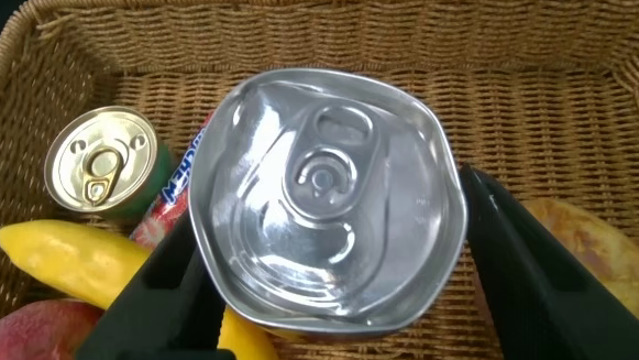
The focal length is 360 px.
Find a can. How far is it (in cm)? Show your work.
Position in the image: (110, 164)
Opposite edges: (76, 210), (141, 115)
Size in pixels = sqrt((141 - 76)**2 + (210 - 115)**2) = 115 px
Real size ~ 6.4 cm
Distance = focal length * real size / size in pixels = 360 * 6.4 / 115 = 20.0 cm
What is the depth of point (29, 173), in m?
0.22
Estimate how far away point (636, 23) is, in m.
0.21
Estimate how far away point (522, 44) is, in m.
0.23
